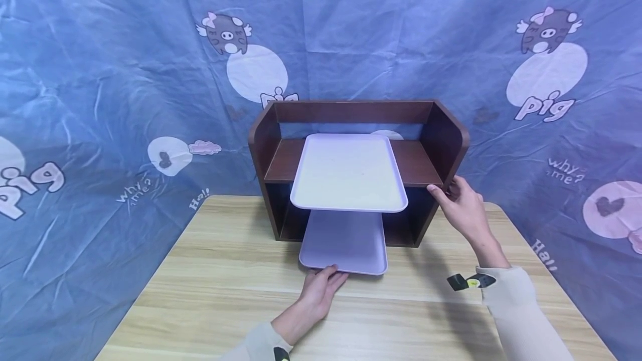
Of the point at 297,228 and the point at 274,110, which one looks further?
the point at 297,228

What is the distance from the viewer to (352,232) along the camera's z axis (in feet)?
2.12

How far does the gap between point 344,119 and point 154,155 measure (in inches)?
20.01

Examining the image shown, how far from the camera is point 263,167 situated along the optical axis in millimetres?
514

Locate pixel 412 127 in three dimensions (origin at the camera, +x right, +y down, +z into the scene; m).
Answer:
(0.254, -0.155, 0.610)

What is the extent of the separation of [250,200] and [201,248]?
243mm

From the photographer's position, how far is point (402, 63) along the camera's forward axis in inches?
19.59

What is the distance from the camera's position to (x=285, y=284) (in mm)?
577

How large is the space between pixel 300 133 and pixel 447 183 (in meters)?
0.39

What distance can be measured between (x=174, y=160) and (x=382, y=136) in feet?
1.93

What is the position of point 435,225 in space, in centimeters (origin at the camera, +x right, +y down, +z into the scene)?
(36.3, 15.0, 70.3)

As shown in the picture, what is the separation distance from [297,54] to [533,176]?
2.334 feet

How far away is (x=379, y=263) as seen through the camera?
0.56m

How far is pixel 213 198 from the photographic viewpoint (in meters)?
0.84

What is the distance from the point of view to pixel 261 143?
496mm

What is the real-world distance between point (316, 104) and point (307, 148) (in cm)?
12.1

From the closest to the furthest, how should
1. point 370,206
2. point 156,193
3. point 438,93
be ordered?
point 370,206 < point 438,93 < point 156,193

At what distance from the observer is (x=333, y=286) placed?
530 millimetres

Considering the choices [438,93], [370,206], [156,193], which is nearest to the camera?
[370,206]

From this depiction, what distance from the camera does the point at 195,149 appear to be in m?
0.68

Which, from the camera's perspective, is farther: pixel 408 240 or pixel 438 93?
pixel 408 240

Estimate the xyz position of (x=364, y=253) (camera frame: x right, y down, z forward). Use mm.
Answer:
(122, 204, 588)

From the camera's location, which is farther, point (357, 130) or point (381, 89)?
point (357, 130)
